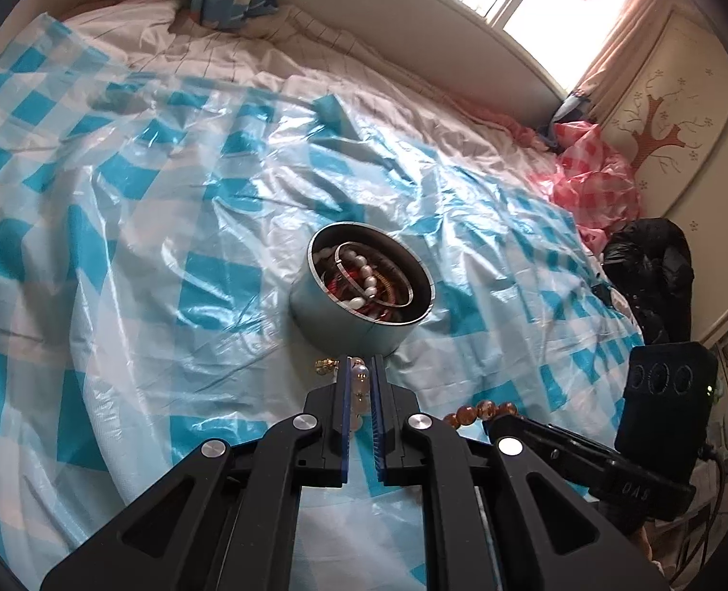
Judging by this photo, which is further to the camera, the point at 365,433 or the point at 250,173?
the point at 250,173

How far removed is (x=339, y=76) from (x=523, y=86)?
2.950ft

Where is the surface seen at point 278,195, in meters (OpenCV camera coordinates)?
(-0.083, -0.097, 0.267)

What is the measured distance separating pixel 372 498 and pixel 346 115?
49.0 centimetres

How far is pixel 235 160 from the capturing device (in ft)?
0.881

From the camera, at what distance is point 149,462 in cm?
9.9

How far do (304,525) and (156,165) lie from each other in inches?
12.42

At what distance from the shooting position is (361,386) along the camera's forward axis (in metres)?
0.120

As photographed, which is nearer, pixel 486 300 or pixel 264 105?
pixel 486 300

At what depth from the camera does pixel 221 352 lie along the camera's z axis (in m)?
0.157

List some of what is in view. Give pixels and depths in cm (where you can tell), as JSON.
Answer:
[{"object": "blue-and-white checked plastic sheet", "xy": [132, 226], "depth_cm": 16.1}, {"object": "blue-patterned pillow", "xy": [229, 2]}, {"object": "crumpled pink-and-white checked plastic bag", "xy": [593, 174], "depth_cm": 81.6}, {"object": "curved headboard", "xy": [406, 45], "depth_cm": 74.7}, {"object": "pinkish curtain", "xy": [630, 34]}]

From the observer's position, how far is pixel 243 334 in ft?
0.564

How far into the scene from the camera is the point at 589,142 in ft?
2.720

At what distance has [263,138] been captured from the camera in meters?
0.324

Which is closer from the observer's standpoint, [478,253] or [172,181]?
[172,181]

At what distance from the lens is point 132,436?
100 mm

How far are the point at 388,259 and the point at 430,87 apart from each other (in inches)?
38.05

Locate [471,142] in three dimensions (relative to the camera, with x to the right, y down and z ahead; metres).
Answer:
(0.312, -0.435, 0.725)
